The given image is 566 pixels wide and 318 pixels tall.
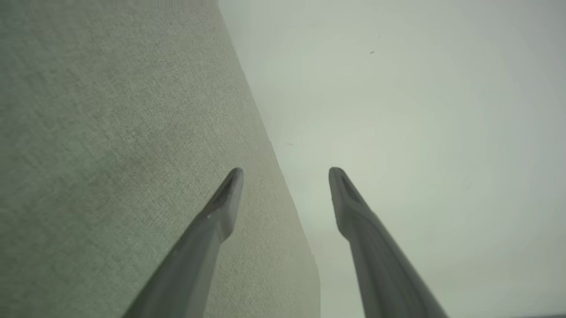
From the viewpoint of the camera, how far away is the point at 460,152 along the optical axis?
607mm

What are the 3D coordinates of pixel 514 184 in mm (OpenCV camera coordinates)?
(731, 50, 636)

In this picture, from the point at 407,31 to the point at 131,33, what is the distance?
1.768ft

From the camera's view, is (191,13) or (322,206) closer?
(191,13)

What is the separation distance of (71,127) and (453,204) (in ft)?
3.054

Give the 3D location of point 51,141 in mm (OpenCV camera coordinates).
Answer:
(-113, -13, 98)

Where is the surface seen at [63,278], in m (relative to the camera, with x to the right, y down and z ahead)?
(-0.106, 0.053, 0.096)

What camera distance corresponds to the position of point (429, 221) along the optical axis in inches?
29.90

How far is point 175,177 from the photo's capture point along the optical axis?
0.167 meters

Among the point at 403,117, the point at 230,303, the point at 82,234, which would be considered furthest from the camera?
the point at 403,117

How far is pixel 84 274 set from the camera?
0.104 meters

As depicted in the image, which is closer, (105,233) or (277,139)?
(105,233)

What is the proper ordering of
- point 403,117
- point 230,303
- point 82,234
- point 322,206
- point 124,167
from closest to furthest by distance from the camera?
point 82,234, point 124,167, point 230,303, point 403,117, point 322,206

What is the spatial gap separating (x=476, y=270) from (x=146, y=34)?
1.323 metres

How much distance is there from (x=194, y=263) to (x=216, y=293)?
15.7 cm

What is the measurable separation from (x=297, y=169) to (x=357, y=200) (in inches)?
23.29

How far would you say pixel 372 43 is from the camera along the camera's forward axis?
0.479 metres

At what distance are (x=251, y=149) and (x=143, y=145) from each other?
0.189m

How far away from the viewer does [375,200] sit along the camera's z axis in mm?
727

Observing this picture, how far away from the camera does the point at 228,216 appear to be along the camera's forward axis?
0.088 meters

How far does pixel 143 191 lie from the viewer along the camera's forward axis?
0.141m

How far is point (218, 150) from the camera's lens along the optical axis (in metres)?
0.230

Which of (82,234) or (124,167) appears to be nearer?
(82,234)
